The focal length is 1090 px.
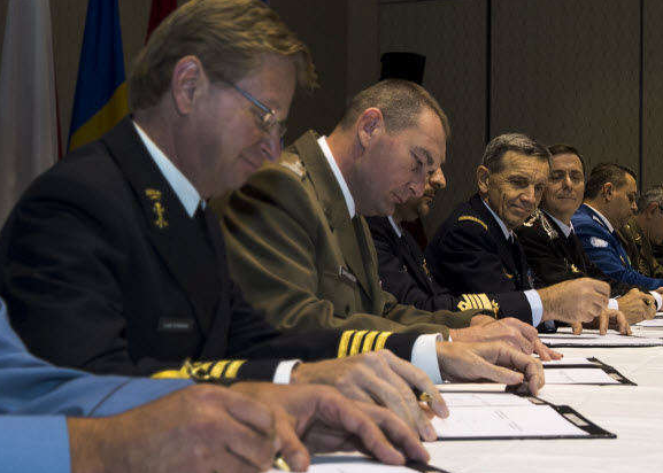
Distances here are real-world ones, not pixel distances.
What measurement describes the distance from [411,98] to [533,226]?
98.0 inches

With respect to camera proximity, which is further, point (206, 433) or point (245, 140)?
point (245, 140)

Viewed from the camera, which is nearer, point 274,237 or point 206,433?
point 206,433

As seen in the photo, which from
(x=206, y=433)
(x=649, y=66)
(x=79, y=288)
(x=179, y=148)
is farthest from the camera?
(x=649, y=66)

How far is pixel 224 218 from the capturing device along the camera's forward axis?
98.3 inches

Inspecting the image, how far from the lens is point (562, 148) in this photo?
6.13 m

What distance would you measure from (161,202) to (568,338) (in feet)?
5.83

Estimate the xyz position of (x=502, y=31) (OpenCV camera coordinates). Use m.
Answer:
(1.38, -1.65, 8.75)

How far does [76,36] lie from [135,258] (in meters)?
3.34

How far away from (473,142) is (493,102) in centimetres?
36

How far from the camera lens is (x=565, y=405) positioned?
71.5 inches

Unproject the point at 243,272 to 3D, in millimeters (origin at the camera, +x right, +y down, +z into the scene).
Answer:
(-199, 81, 2461)

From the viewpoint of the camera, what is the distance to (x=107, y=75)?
4.40 meters

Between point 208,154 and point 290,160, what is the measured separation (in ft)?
2.66

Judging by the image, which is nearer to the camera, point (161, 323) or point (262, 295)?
point (161, 323)

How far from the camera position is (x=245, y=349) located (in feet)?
6.88

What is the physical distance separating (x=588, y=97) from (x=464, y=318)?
5.94 m

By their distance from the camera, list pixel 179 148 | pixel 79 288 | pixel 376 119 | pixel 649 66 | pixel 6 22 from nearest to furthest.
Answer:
pixel 79 288, pixel 179 148, pixel 376 119, pixel 6 22, pixel 649 66

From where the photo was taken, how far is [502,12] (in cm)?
874

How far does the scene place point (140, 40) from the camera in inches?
216

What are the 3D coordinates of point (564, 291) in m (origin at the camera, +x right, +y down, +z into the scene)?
(0.71, 0.17, 3.35)

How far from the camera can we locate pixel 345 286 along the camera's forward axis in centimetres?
276

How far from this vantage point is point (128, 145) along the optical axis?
190 cm
